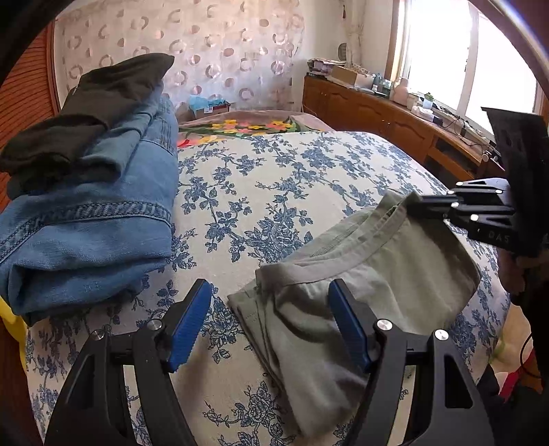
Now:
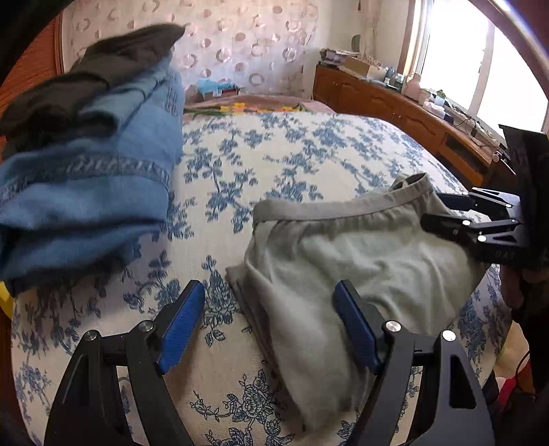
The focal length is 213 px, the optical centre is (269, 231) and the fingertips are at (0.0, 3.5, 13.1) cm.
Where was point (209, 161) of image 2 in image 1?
[205, 191]
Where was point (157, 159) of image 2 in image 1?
[159, 199]
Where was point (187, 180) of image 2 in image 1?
[186, 211]
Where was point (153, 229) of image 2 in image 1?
[160, 265]
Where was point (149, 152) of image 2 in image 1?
[150, 191]
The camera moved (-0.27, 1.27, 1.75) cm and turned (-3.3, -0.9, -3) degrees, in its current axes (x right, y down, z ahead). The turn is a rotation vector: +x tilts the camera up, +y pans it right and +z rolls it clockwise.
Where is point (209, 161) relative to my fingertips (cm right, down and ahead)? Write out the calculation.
In image 1: (205, 191)
Lens distortion: too large to triangulate
Estimated depth ≈ 22.1 cm
Right of the camera ≈ -6.7 cm
Down from the camera ≈ -7.7 cm
Offset = (right, down, depth) − fingertips = (-6.7, -7.7, 22.1) − (0.0, 3.5, 13.1) = (-6.7, -11.2, 9.0) cm
Would the fingertips close on that exact spot? no
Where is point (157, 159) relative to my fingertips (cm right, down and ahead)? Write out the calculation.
In image 1: (159, 199)
Lens distortion: too large to triangulate
Estimated depth ≈ 12.0 cm
Right of the camera ≈ -7.3 cm
Down from the camera ≈ -4.7 cm
Offset = (right, down, depth) − fingertips = (-7.3, -4.7, 12.0) − (0.0, 3.5, 13.1) = (-7.3, -8.2, -1.1) cm
Would the fingertips close on that exact spot? no
